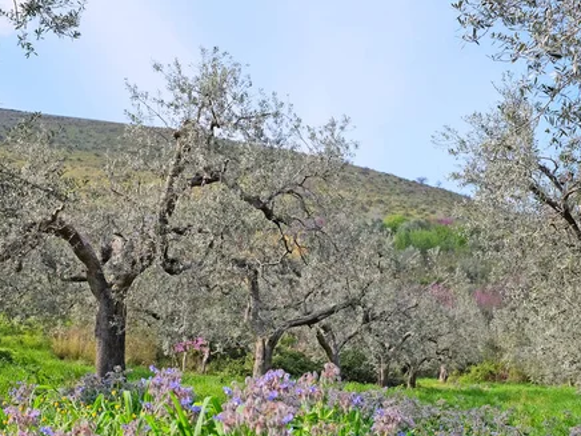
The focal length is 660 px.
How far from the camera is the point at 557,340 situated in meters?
22.6

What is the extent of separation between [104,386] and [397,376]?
108ft

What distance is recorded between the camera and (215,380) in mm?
20618

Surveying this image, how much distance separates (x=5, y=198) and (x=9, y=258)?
325 cm

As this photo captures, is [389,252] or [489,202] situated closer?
[489,202]

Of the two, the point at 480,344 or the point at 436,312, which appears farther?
the point at 480,344

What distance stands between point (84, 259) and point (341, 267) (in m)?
6.57

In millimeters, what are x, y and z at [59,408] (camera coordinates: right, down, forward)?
(-2564, 2117, 7364)

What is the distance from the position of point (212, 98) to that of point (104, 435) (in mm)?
10851

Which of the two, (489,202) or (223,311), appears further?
(223,311)

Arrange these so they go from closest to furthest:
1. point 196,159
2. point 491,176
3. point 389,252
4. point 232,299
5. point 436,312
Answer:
point 491,176
point 196,159
point 232,299
point 389,252
point 436,312

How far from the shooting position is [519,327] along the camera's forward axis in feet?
124

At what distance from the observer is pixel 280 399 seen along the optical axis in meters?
4.97

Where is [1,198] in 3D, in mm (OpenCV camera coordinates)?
(-4436, -305, 10293)

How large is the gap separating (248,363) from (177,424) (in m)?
24.8

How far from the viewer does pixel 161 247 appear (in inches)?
575

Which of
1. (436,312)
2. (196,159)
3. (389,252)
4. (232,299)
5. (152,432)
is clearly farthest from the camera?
(436,312)

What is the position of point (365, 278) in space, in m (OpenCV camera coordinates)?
(2.22, 1.77, 19.25)

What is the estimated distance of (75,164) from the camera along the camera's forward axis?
74.2m

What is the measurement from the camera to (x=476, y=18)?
7801 mm

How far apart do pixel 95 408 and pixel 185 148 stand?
30.7 ft

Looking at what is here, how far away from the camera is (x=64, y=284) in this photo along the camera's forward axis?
2520 cm

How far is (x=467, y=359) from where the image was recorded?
44.3 metres
